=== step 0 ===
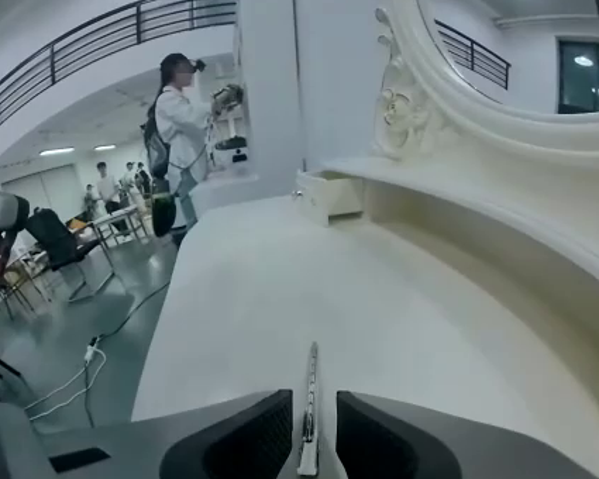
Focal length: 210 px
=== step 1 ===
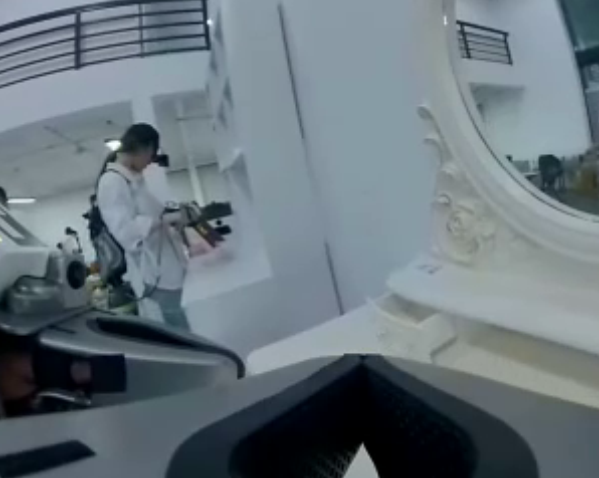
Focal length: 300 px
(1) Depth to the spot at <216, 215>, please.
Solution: 252.2 centimeters
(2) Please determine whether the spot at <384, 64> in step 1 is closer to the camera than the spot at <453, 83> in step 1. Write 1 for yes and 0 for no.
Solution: 0
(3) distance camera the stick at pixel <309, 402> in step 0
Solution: 10.1 centimeters
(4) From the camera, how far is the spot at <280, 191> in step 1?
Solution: 119.5 centimeters
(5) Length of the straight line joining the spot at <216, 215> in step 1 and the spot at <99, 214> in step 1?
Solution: 110.9 centimeters
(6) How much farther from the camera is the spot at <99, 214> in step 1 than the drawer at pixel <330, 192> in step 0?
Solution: 111.9 centimeters
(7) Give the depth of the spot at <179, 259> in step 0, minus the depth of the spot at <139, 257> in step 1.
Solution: -115.7 centimeters
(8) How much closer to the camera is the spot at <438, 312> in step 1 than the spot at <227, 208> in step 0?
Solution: 12.6 centimeters
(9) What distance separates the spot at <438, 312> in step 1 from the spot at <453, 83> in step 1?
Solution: 39.2 centimeters
